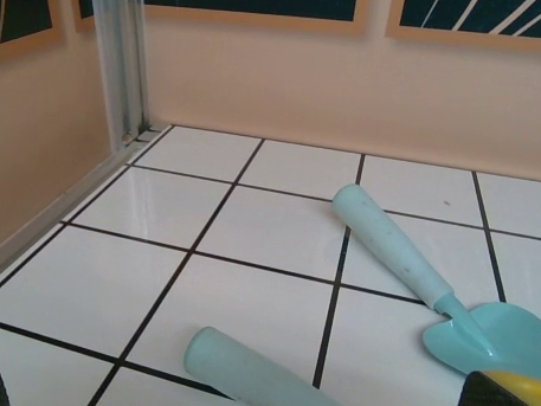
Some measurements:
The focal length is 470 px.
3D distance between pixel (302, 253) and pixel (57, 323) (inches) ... 6.4
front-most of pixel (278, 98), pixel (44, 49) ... pixel (44, 49)
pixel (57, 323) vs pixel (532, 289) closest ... pixel (57, 323)
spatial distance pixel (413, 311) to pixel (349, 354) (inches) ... 2.2
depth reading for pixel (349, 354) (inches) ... 10.0
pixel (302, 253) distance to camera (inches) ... 12.8
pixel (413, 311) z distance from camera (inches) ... 11.2
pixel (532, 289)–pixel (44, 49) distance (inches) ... 16.5
